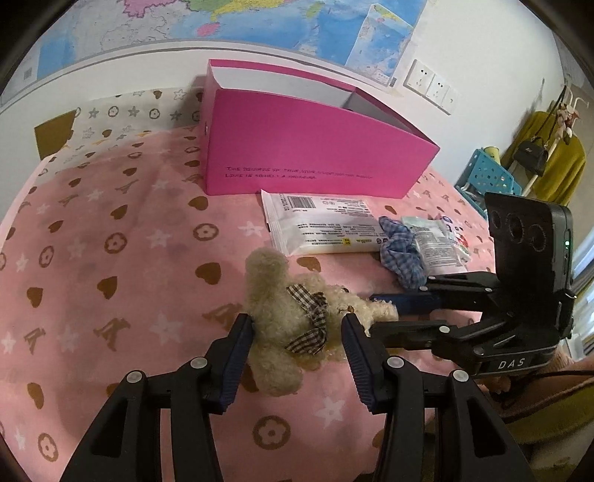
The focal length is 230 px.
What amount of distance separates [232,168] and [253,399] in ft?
0.60

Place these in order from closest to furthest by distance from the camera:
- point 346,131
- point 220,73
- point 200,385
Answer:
point 200,385
point 346,131
point 220,73

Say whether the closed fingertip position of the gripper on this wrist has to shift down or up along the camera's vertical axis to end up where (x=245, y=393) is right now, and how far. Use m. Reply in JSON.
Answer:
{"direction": "down", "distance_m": 0.040}

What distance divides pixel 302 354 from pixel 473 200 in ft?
3.47

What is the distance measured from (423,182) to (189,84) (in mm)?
494

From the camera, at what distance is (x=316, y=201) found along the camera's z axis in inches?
8.92

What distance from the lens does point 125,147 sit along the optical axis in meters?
0.22

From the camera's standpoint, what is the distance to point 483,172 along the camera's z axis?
677mm

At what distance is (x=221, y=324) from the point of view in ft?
0.44

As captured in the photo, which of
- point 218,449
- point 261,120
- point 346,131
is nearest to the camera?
point 218,449

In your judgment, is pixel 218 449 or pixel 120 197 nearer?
pixel 218 449

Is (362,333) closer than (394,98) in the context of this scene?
Yes

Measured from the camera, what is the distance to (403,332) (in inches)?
4.83

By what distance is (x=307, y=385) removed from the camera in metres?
0.12

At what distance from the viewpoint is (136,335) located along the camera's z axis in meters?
0.11

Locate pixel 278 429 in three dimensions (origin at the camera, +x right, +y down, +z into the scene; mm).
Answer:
(-11, 95, 103)

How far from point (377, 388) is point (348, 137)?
213mm

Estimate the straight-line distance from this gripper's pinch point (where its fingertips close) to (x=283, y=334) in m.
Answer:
0.02

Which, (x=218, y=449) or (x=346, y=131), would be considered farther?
(x=346, y=131)

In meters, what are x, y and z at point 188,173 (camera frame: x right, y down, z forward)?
(-0.120, -0.095, 0.216)

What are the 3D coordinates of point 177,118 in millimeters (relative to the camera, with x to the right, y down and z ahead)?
(-204, -240, 292)

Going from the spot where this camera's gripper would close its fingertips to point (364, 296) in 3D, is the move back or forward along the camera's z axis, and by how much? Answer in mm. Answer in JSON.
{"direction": "forward", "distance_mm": 48}

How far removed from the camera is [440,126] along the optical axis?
1.732 ft

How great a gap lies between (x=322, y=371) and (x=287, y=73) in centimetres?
43.3

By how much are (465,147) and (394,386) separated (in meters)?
0.98

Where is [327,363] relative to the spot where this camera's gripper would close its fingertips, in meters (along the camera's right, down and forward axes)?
(0.019, 0.032, 0.006)

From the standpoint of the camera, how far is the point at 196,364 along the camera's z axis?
0.07 meters
